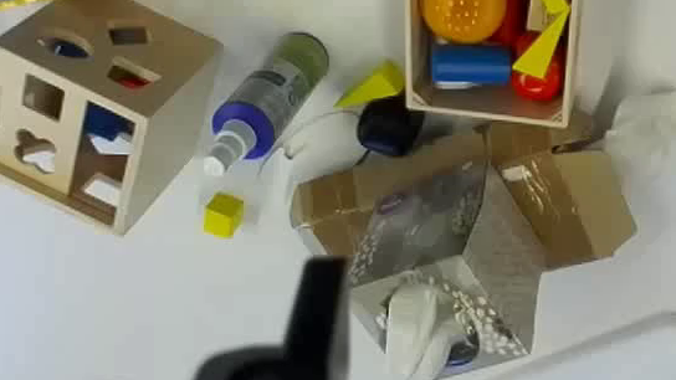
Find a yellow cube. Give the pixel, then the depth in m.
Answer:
[223, 216], 0.943 m

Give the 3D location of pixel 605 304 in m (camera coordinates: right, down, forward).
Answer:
(0.260, 0.112, 0.866)

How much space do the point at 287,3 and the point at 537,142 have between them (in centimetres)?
24.8

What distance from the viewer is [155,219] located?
3.282 ft

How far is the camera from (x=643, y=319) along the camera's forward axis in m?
0.860

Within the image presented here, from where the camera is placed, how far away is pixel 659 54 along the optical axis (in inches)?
28.06

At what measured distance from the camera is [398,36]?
783 mm

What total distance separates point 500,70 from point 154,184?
34.0 cm

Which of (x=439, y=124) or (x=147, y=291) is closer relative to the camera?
(x=439, y=124)

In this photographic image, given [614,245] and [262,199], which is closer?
[614,245]

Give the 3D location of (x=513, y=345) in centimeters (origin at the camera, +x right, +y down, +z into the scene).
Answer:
(13.5, 12.0, 68.9)

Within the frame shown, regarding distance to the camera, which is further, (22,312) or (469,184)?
(22,312)

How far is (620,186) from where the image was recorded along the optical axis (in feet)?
2.462

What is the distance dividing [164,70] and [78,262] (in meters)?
0.368

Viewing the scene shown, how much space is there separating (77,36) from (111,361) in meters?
0.509

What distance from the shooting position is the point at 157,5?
2.778 feet

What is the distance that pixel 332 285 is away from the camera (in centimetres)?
14.4

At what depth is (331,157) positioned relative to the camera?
884mm
